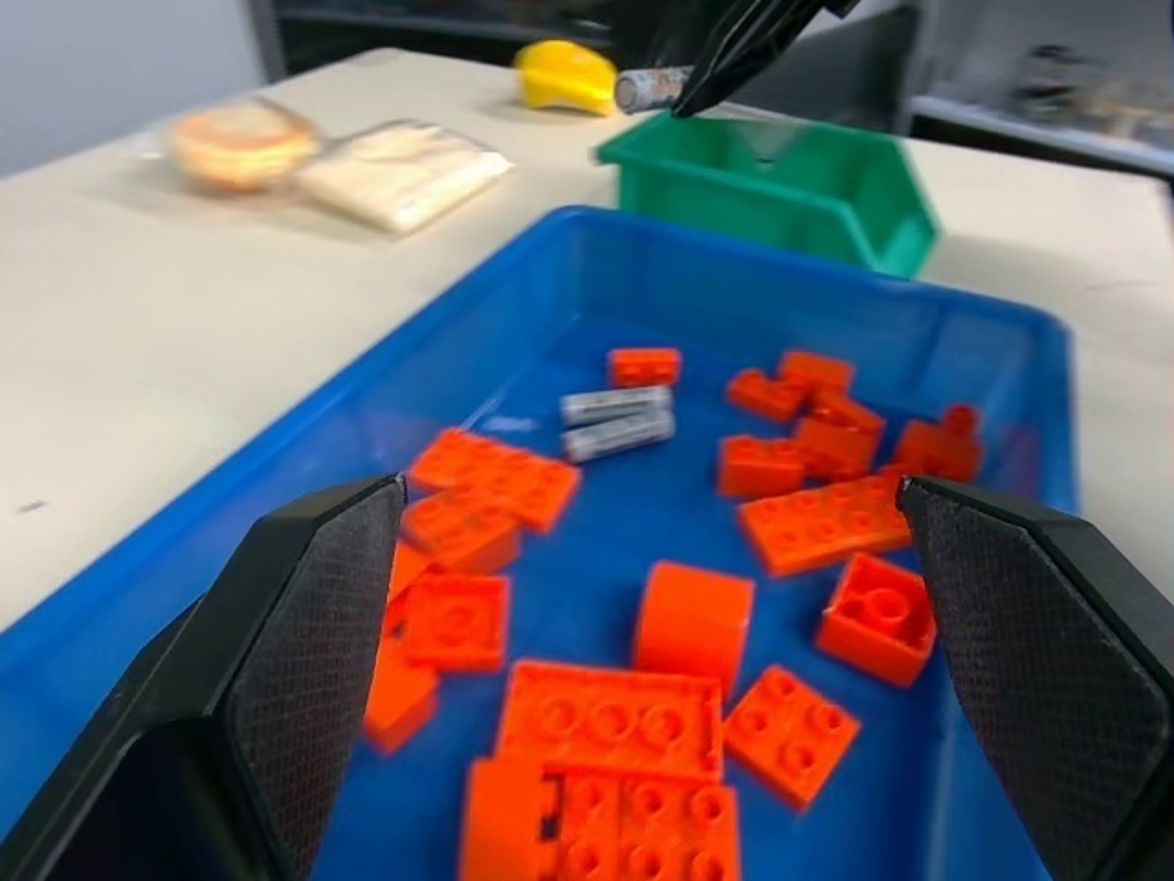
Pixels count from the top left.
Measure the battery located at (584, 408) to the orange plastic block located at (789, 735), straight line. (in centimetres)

15.3 cm

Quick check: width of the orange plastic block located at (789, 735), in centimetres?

2.9 cm

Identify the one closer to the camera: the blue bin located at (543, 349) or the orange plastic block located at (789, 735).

The orange plastic block

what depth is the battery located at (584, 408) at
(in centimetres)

30.5 cm

